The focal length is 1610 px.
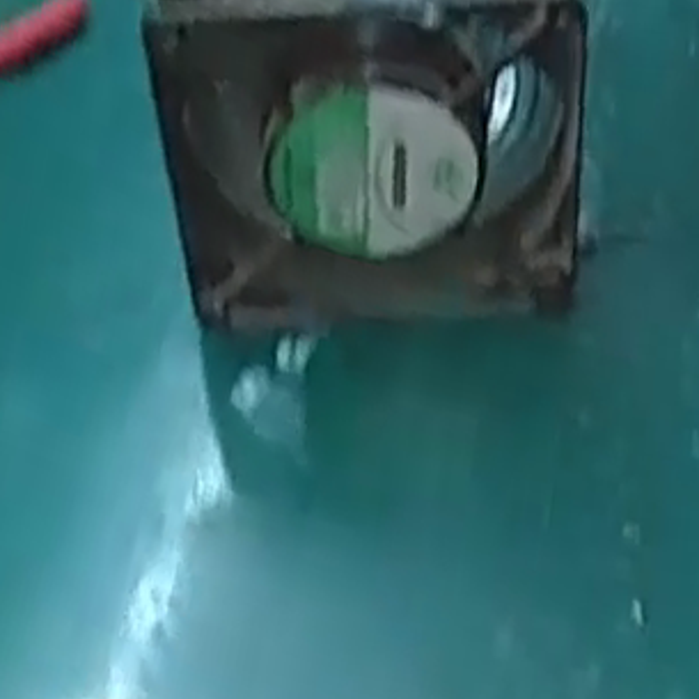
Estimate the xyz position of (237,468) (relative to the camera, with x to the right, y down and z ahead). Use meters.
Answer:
(-0.033, 0.035, 0.475)

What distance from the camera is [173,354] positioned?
50.4 centimetres

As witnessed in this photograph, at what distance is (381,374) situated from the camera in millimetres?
501

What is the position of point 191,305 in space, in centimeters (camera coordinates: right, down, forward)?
(-5.0, -1.4, 50.7)

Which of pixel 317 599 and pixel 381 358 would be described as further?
pixel 381 358

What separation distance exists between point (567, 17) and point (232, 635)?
0.187 meters

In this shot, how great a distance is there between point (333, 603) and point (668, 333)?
13.9 cm

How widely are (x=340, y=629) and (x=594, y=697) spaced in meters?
0.070

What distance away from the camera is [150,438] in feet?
1.604

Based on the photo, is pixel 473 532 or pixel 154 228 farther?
pixel 154 228

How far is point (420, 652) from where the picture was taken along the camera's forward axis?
1.404 feet

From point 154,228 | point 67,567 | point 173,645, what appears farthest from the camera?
point 154,228

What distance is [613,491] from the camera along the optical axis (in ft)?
1.505

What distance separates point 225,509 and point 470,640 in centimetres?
8.2

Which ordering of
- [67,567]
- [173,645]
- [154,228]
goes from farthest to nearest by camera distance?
[154,228] → [67,567] → [173,645]

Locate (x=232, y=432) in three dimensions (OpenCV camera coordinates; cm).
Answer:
(-3.5, 2.5, 48.6)

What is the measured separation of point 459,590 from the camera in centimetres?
44.3

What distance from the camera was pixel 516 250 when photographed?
501 mm

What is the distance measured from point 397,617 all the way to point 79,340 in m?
0.144

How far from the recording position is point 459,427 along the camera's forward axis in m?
0.487

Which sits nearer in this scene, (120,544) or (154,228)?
(120,544)

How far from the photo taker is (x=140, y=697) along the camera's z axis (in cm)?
41.6
